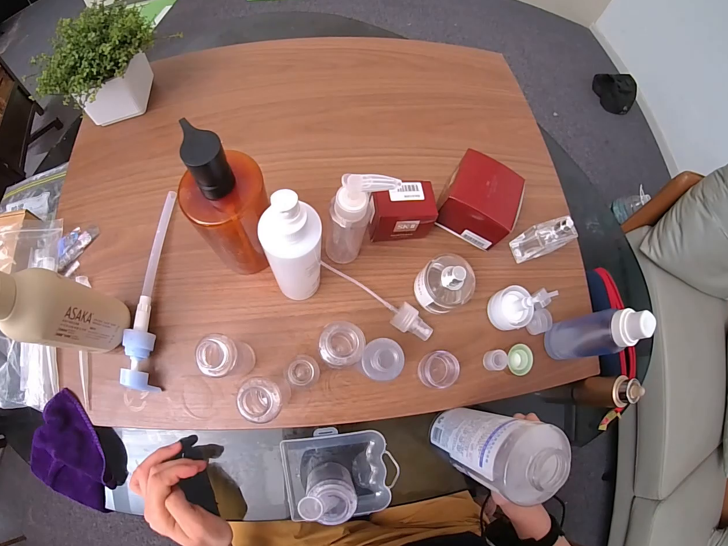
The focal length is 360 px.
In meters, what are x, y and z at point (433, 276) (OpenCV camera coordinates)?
(0.069, 0.003, 0.346)

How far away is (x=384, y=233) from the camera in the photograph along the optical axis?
373mm

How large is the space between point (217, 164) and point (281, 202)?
6.2 cm

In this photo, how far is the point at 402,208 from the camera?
350 mm

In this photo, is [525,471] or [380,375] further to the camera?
[380,375]

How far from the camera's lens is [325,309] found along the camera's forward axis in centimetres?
37.2

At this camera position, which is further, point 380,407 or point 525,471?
point 380,407

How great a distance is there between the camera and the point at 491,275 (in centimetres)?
41.5

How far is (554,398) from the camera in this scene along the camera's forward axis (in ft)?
1.392

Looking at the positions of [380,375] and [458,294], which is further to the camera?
[458,294]

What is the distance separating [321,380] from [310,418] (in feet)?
0.138

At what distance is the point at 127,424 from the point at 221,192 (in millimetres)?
284

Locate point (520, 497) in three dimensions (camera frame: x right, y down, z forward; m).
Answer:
(0.111, 0.149, 0.189)

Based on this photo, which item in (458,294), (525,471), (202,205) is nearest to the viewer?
(525,471)

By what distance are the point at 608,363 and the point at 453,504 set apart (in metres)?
0.358

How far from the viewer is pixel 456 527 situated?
474 millimetres

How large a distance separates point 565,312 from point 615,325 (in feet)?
0.487

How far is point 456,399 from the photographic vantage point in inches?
14.34

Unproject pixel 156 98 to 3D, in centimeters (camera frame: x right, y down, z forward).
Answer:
(-30.8, -27.7, 42.8)

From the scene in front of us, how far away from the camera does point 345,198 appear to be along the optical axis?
274 millimetres

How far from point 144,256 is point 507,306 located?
16.62 inches

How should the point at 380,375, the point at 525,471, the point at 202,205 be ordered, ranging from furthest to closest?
1. the point at 380,375
2. the point at 202,205
3. the point at 525,471

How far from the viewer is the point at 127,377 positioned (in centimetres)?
28.9
